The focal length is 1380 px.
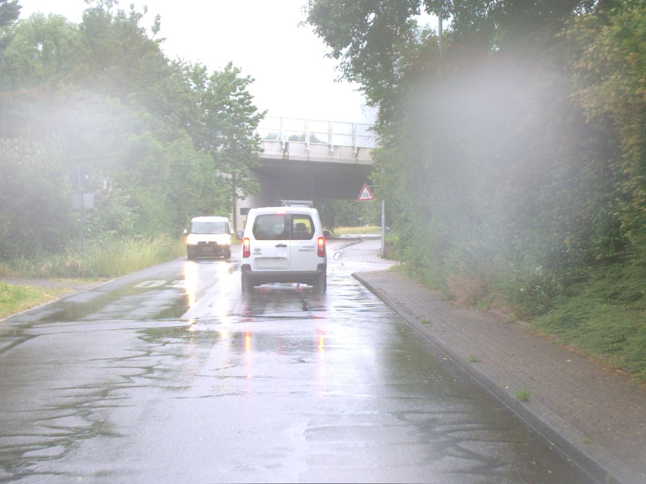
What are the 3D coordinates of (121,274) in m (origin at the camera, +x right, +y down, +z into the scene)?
(-5.63, 0.92, 38.61)

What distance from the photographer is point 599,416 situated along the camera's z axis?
392 inches

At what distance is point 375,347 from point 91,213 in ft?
57.7

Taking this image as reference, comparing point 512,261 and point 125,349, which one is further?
point 512,261

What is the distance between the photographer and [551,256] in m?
17.9

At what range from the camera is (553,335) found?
1588cm

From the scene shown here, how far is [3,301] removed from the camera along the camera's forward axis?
24859mm

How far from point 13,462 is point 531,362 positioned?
615 cm

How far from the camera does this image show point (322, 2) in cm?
2244

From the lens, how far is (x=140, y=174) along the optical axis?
173 ft

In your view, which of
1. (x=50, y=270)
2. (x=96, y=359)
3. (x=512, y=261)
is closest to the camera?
(x=96, y=359)

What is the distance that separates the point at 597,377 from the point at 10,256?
86.8ft

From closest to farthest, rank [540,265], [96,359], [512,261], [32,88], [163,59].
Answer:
1. [96,359]
2. [540,265]
3. [512,261]
4. [32,88]
5. [163,59]

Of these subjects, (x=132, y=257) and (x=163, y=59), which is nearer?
(x=132, y=257)

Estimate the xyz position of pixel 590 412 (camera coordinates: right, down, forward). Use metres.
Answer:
(1.94, 1.23, 10.04)

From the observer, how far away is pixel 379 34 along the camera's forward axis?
72.4 ft

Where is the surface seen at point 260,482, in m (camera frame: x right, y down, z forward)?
(-0.36, 1.40, 8.07)

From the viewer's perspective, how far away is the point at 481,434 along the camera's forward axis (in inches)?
389

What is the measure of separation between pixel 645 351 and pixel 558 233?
5.99 m

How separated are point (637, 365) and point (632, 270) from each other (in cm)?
358

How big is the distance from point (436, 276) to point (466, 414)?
18818mm

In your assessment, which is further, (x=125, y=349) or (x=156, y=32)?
(x=156, y=32)

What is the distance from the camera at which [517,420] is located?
1067 cm
